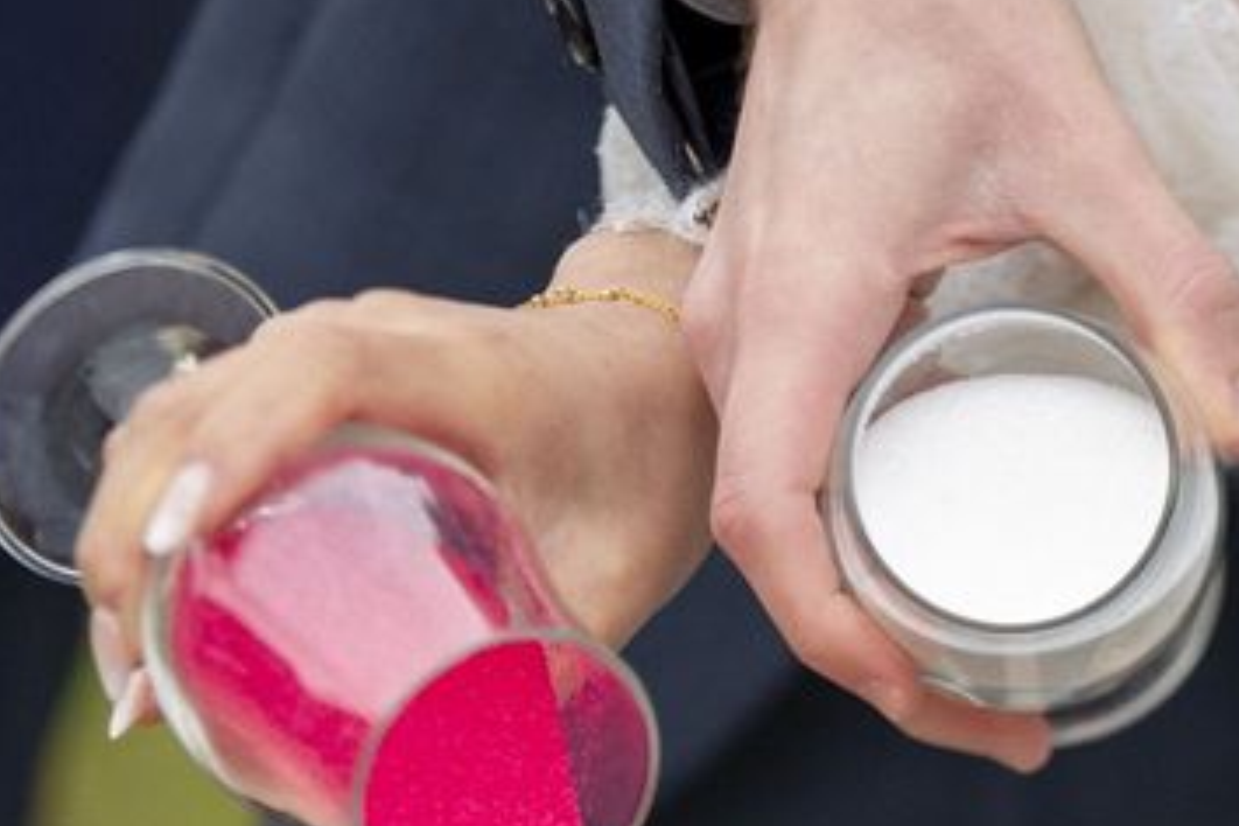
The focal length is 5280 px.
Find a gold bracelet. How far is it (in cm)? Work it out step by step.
Pixel: (603, 299)
Edge pixels: (526, 299), (677, 309)
Apparent size = sqrt((677 - 526)^2 + (309 - 299)^2) = 151 px
Actual size: about 3.1 cm
Distance = focal length * actual size / apparent size = 5280 * 3.1 / 151 = 108.4 cm
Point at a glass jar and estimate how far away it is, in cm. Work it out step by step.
Pixel: (1030, 516)
Edge pixels: (908, 337), (1156, 705)
Apparent size = sqrt((1156 - 908)^2 + (705 - 337)^2) = 444 px
Actual size: about 8.5 cm
Distance = focal length * actual size / apparent size = 5280 * 8.5 / 444 = 101.1 cm
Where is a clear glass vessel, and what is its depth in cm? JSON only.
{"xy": [320, 603], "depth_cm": 92.2}
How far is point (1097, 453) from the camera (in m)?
1.01
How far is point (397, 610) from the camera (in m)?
0.92
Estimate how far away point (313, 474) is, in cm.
93.3
